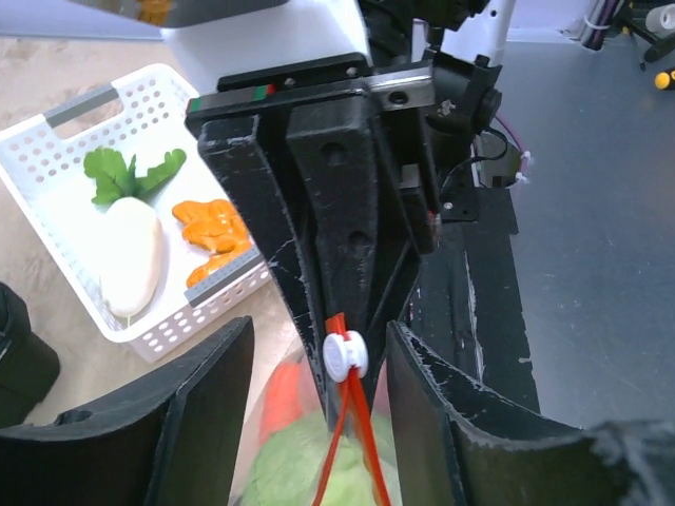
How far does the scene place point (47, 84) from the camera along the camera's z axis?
64.1 cm

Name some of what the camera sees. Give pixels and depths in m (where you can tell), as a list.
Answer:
- slider [345, 355]: 0.155 m
- white radish [130, 253]: 0.428 m
- carrot [283, 397]

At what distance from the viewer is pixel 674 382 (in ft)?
1.341

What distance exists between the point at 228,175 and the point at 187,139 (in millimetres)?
471

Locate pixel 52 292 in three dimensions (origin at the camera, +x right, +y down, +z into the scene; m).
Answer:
(-0.291, 0.040, 0.462)

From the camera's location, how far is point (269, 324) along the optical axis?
44.6 centimetres

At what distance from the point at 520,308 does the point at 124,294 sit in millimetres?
377

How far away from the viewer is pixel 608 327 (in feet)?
1.436

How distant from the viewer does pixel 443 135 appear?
48.5 centimetres

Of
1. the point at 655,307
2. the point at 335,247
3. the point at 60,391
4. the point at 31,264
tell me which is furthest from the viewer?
the point at 31,264

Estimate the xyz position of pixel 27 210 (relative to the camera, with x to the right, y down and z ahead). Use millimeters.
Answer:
(-283, -39, 414)

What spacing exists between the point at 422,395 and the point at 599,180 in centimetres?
55.3

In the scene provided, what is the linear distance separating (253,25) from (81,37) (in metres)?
0.744

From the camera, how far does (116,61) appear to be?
671 millimetres

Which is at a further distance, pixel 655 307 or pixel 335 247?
pixel 655 307

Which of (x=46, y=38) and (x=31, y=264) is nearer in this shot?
(x=31, y=264)

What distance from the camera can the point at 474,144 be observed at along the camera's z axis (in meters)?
0.545

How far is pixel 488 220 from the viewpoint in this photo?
50.7 cm
